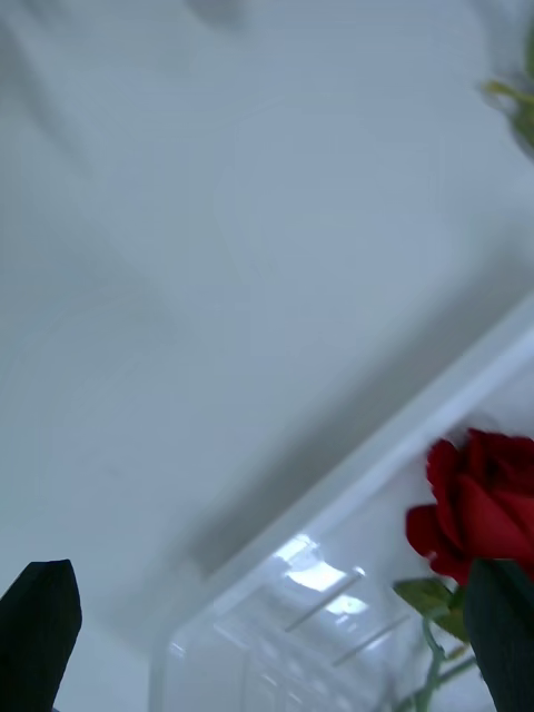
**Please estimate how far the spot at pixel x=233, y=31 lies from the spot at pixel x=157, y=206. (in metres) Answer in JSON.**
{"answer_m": 0.09}

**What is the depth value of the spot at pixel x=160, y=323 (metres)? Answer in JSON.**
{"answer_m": 0.25}

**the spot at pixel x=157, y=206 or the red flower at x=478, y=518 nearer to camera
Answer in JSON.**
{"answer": "red flower at x=478, y=518"}

